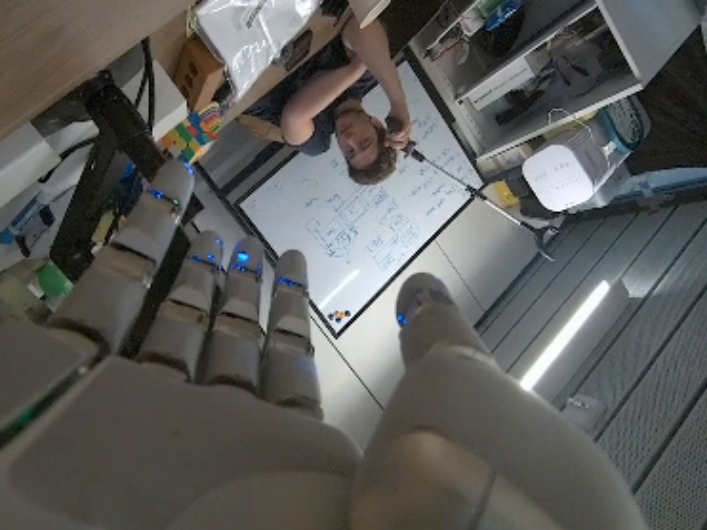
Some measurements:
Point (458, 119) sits 238 cm from the camera.
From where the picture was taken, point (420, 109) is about 225 cm away.
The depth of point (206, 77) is 64 cm.
